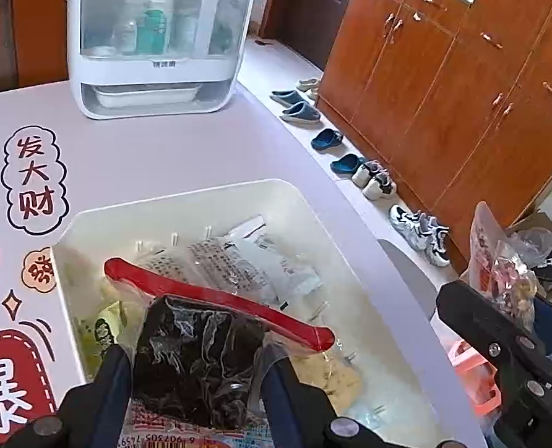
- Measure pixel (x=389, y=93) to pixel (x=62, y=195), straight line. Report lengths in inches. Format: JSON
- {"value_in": 70.3}
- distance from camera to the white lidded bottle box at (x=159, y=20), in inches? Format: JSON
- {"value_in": 18.2}
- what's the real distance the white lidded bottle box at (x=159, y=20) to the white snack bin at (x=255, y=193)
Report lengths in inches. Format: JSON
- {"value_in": 11.7}
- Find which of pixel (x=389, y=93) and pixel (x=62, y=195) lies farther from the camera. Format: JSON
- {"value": "pixel (x=389, y=93)"}
